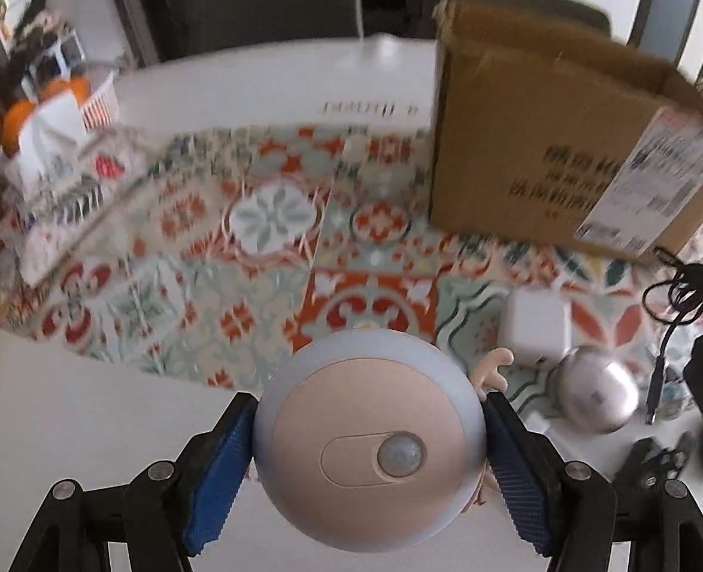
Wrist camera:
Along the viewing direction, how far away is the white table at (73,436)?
The white table at (73,436) sits about 21.0 centimetres away.
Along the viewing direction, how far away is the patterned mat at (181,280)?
The patterned mat at (181,280) sits about 27.9 centimetres away.
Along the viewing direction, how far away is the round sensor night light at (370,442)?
The round sensor night light at (370,442) sits about 8.7 centimetres away.
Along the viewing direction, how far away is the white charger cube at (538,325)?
The white charger cube at (538,325) sits about 20.5 centimetres away.
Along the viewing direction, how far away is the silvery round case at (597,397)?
The silvery round case at (597,397) sits about 17.6 centimetres away.
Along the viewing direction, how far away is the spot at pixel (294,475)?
The spot at pixel (294,475) sits about 8.9 centimetres away.
